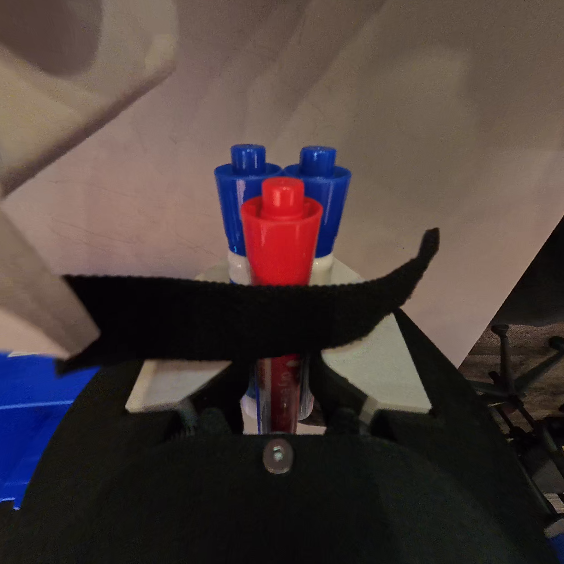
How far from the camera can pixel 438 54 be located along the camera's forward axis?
15.4 cm

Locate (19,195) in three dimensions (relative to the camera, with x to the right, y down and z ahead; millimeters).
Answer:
(-205, -68, 195)

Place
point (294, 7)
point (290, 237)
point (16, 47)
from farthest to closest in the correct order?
1. point (294, 7)
2. point (290, 237)
3. point (16, 47)

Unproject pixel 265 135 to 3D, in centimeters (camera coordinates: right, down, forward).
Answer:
(-1.2, -10.3, 17.7)

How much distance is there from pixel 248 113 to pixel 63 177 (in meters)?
0.148

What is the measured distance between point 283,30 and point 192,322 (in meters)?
0.179

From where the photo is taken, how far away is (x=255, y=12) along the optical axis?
0.141 meters

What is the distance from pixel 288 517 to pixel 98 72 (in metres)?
0.074

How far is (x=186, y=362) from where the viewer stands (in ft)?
0.237

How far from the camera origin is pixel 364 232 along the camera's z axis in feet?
0.729

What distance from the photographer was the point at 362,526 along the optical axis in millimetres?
42

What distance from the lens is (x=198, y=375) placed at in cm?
6.9

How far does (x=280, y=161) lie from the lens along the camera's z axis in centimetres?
18.7

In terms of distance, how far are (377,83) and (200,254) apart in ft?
0.601

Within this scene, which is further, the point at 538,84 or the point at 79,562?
the point at 538,84

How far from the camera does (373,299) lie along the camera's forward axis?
76 mm

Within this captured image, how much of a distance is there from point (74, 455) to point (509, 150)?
281 mm

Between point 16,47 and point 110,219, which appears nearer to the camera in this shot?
point 16,47

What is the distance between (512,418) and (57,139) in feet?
9.074

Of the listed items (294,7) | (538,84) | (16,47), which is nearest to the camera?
(16,47)

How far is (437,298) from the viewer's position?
0.877 feet

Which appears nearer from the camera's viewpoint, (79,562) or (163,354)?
(79,562)

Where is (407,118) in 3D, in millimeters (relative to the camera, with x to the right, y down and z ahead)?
(86, -112, 173)
